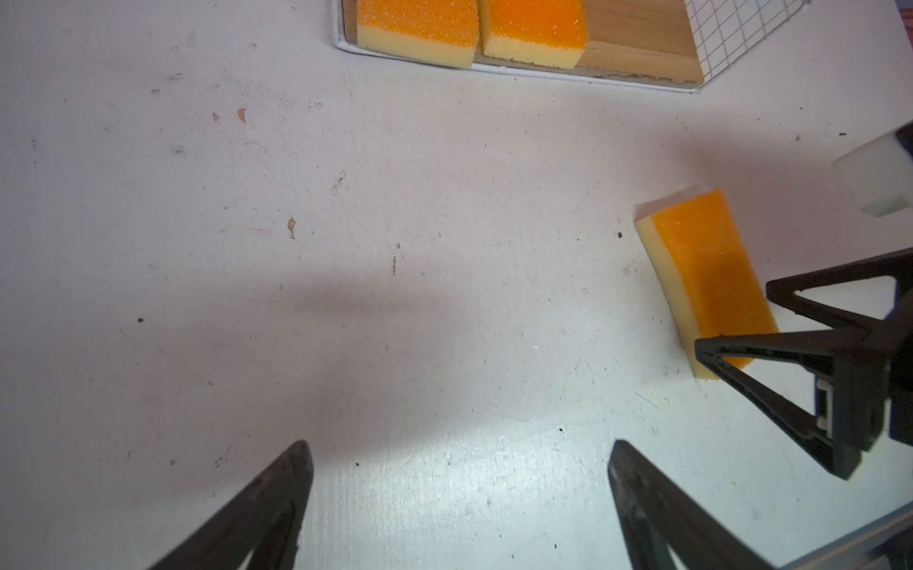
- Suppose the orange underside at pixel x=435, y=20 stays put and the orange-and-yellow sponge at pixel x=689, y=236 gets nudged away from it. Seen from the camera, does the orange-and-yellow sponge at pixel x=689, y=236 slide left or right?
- Right
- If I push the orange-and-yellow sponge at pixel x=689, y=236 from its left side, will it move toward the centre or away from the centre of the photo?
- Away from the centre
